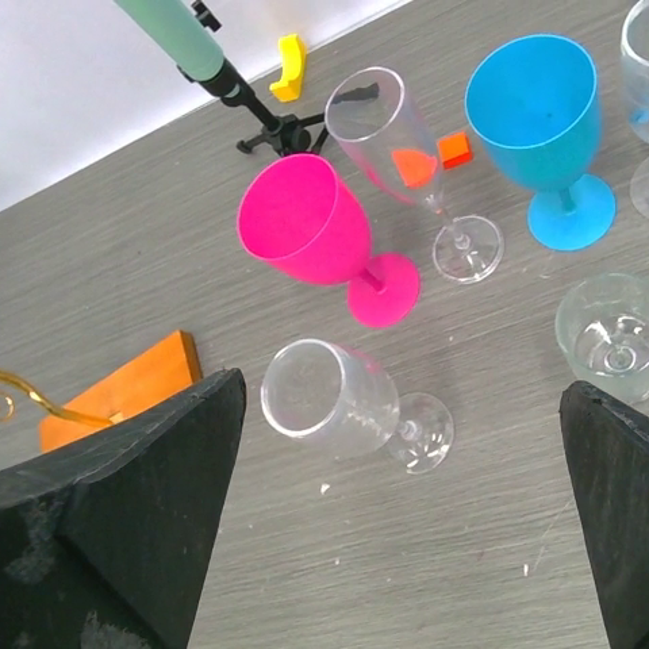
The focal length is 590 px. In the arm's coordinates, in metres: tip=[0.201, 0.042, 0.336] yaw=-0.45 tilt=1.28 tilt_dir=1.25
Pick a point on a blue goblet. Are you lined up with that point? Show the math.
Blue goblet: pixel (532, 88)
Going straight down, the gripper lands at: (582, 495)
Offset right in the image ~ 0.010 m (as if seen from straight overhead; perspective puts the point's pixel left of the landing spot)
Offset up in the image ~ 0.264 m
Image right, in the arm's axes = (cos(yaw), sin(yaw)) = (cos(-0.45), sin(-0.45)) = (0.900, -0.435)
Image up, in the arm's axes = (-sin(yaw), cos(yaw)) = (0.435, 0.900)
Move = offset right * image right + offset up * image up = 0.010 * (0.900, -0.435) + 0.264 * (0.435, 0.900) = (0.124, 0.233) m
Target = tip + move = (0.201, 0.042) + (0.124, 0.233) = (0.325, 0.275) m
Length of the move = sqrt(0.124**2 + 0.233**2) = 0.264 m
Lined up (within 0.02 m)? 0.264 >= 0.02, so no
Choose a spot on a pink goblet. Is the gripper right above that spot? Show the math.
Pink goblet: pixel (300, 223)
Going straight down, the gripper lands at: (582, 495)
Offset right in the image ~ -0.177 m
Offset up in the image ~ 0.200 m
Image right, in the arm's axes = (cos(yaw), sin(yaw)) = (cos(-0.45), sin(-0.45)) = (0.900, -0.435)
Image up, in the arm's axes = (-sin(yaw), cos(yaw)) = (0.435, 0.900)
Move = offset right * image right + offset up * image up = -0.177 * (0.900, -0.435) + 0.200 * (0.435, 0.900) = (-0.072, 0.257) m
Target = tip + move = (0.201, 0.042) + (-0.072, 0.257) = (0.129, 0.299) m
Length of the move = sqrt((-0.072)**2 + 0.257**2) = 0.267 m
Lined up (within 0.02 m)? 0.267 >= 0.02, so no
